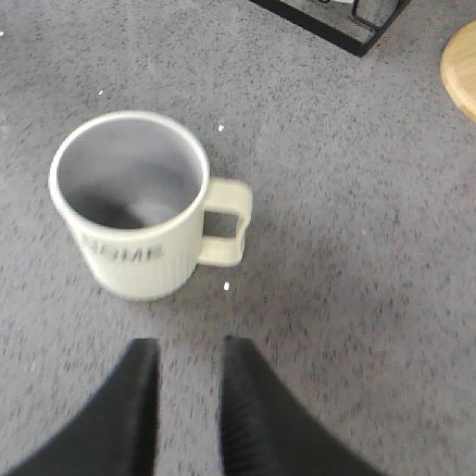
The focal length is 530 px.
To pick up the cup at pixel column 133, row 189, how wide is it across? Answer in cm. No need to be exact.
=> Around 8 centimeters, I'd say.
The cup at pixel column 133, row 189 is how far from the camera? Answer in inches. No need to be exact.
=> About 14 inches.
